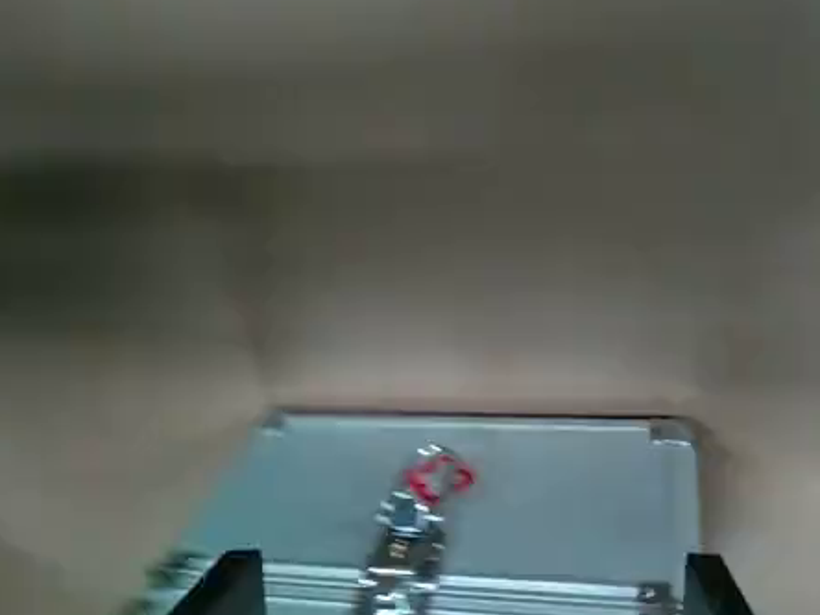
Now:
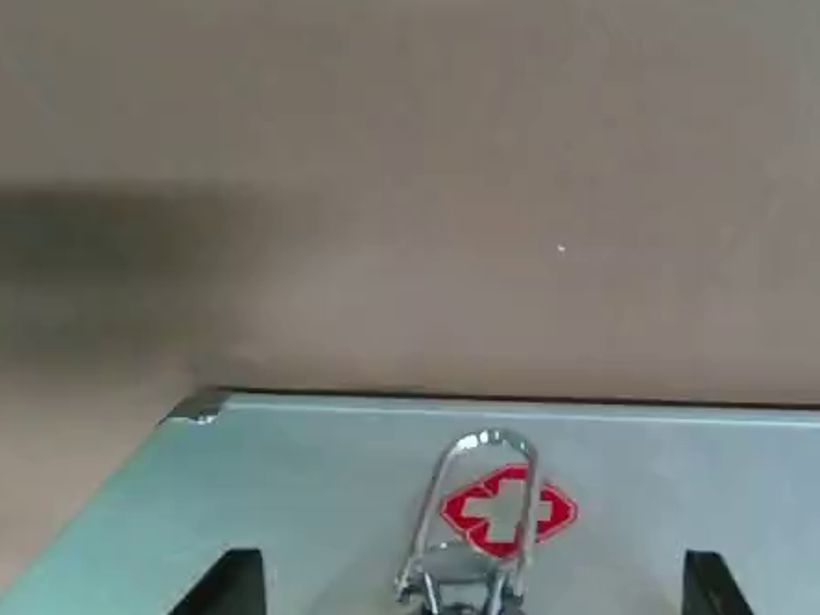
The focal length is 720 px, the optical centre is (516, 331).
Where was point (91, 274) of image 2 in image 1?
[203, 350]
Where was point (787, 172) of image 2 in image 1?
[582, 303]
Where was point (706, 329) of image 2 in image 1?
[553, 381]
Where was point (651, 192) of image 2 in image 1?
[513, 312]
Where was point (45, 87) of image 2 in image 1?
[180, 255]
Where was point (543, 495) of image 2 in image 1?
[457, 476]
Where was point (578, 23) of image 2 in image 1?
[464, 232]
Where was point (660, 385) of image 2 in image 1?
[533, 410]
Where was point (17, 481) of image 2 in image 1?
[151, 468]
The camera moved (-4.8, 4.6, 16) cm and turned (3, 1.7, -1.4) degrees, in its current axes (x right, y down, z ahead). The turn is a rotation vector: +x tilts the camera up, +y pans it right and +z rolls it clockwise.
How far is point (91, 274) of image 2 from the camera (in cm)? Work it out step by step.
In image 1: (203, 350)
Lens distortion: small
With the camera's turn undone = (203, 350) rotated by (-3, -1.7, 1.4) degrees = (176, 380)
Disparity in y = 380 - 274 = 106 px
Pixels from centre = 380 - 331 = 49 px
Depth = (focal length * move down - pixels from centre * move ahead) / disparity = (720 * 4.6 - 49 * 16) / 106 = (3312 - 784) / 106 = 2528 / 106 = 23.8 cm
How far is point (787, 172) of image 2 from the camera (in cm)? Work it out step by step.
In image 1: (582, 303)
Lens distortion: small
With the camera's turn undone = (582, 303) rotated by (-3, -1.7, 1.4) degrees = (561, 342)
Disparity in x = 561 - 787 = -226 px
Pixels from centre = 561 - 516 = 45 px
Depth = (focal length * move right - pixels from centre * move ahead) / disparity = (720 * (-4.8) - 45 * 16) / (-226) = (-3456 - 720) / (-226) = -4176 / (-226) = 18.5 cm
